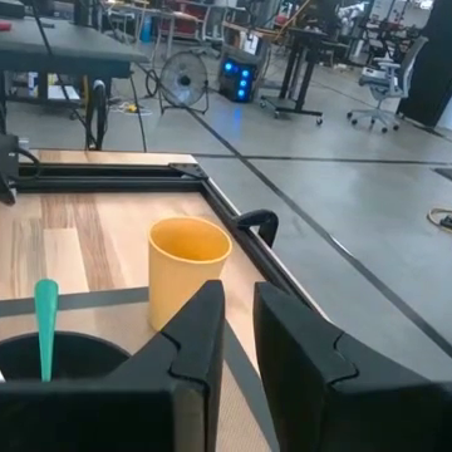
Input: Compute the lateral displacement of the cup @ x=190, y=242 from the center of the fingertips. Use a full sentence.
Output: To line the gripper up with the cup @ x=190, y=242, it needs to move 2.1 cm to the left.
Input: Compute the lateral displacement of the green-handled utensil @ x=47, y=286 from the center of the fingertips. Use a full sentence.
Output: To line the gripper up with the green-handled utensil @ x=47, y=286, it needs to move 12.5 cm to the left.
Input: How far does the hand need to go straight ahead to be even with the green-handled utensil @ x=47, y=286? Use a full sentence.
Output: In the pointing direction, the distance still to close between the jaws and the green-handled utensil @ x=47, y=286 is 17.2 cm.
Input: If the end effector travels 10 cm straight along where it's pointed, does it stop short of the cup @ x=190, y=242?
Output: yes
